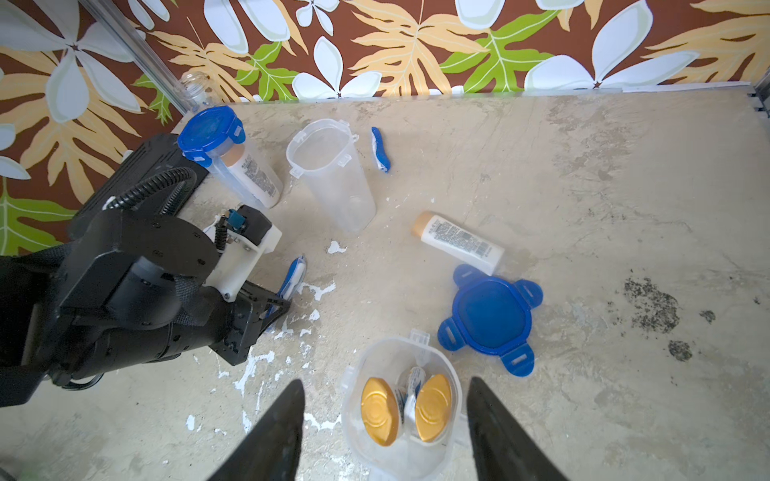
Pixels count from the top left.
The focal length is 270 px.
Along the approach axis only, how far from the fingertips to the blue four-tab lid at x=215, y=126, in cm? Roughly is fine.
33 cm.
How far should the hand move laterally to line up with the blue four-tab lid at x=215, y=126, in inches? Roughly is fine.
Roughly 9 in left.
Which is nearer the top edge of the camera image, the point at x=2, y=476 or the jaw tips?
The jaw tips are closer to the top edge than the point at x=2, y=476.
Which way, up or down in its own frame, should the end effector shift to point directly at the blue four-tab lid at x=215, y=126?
It's up in the gripper's frame.
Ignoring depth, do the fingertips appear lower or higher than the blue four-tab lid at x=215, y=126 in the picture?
In the picture, the fingertips appear lower than the blue four-tab lid at x=215, y=126.
